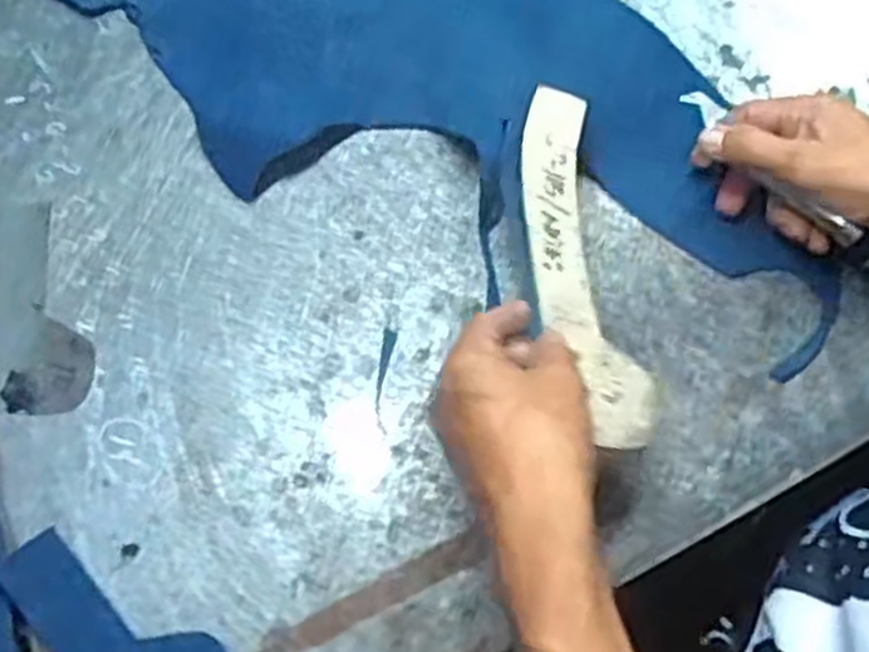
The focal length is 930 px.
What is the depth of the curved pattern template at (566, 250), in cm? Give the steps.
Edge pixels: (536, 89), (623, 450)
Actual size ≈ 20.0 cm
Apparent size = √((623 − 536)² + (450 − 89)²) = 371 px
Depth = focal length × actual size ÷ apparent size = 930 × 20.0 ÷ 371 = 50.1 cm
